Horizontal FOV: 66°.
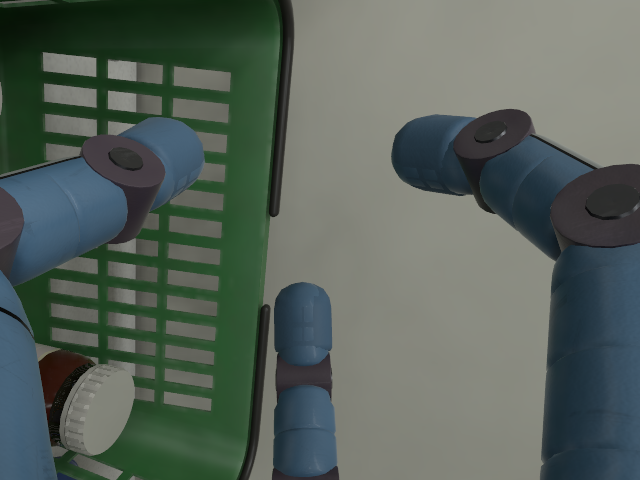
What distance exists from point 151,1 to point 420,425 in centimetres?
53.7

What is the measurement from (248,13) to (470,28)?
25.3 cm

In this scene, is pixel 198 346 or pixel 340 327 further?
pixel 340 327

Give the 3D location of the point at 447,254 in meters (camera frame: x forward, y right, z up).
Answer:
(0.557, 0.144, -0.016)

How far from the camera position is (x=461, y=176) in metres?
0.107

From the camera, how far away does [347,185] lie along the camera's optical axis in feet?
1.854

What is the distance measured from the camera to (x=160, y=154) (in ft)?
0.346

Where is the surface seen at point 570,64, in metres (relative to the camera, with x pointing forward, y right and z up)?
(0.487, 0.248, 0.174)

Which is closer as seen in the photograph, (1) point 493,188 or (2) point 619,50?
(1) point 493,188

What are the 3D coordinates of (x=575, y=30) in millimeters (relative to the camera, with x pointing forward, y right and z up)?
(480, 249, 204)

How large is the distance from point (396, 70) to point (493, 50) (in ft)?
0.323

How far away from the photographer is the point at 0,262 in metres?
0.070

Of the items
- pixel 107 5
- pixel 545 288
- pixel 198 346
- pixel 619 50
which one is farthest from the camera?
pixel 545 288

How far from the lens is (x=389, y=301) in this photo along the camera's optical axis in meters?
0.585

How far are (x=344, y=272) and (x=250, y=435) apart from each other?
214 millimetres

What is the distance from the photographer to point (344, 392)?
62.6cm

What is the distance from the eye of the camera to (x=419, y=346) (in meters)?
0.589

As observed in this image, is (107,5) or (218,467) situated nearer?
(107,5)

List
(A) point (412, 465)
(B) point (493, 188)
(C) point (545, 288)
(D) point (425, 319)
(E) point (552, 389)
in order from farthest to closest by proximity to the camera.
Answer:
(A) point (412, 465), (D) point (425, 319), (C) point (545, 288), (B) point (493, 188), (E) point (552, 389)

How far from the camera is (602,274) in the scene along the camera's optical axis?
0.214 feet

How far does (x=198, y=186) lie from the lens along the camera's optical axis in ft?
1.336

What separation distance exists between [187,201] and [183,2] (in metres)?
0.302

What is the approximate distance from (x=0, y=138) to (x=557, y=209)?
0.459m
